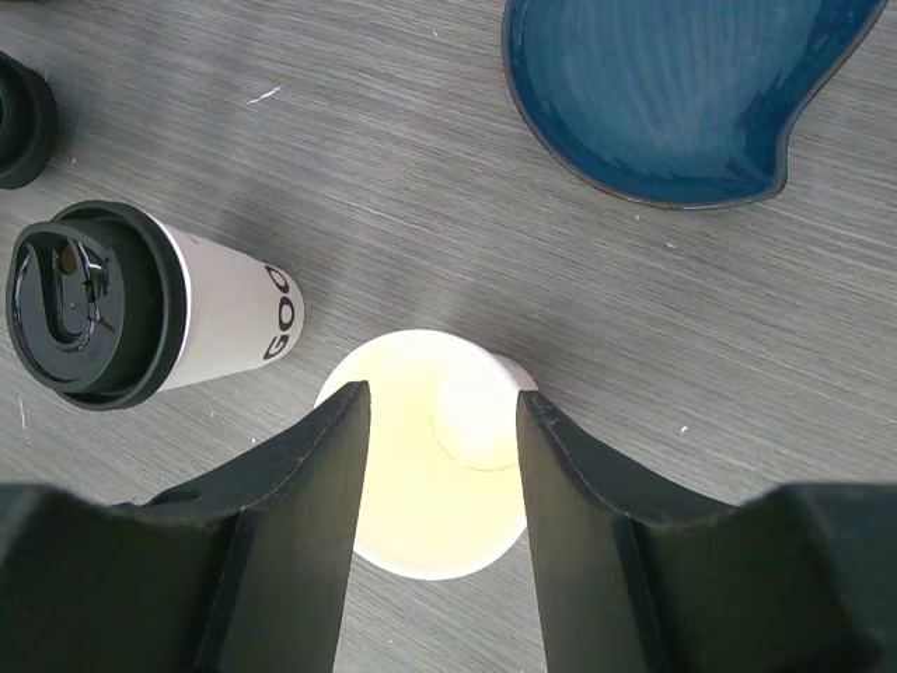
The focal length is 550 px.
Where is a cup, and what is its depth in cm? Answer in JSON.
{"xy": [129, 307], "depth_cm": 20.7}
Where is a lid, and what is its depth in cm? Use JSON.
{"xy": [94, 288], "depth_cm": 21.7}
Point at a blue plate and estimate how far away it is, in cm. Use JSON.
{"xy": [667, 101], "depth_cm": 26.3}
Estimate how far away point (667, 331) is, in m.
0.27
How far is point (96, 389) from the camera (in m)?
0.22
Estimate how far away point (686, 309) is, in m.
0.27
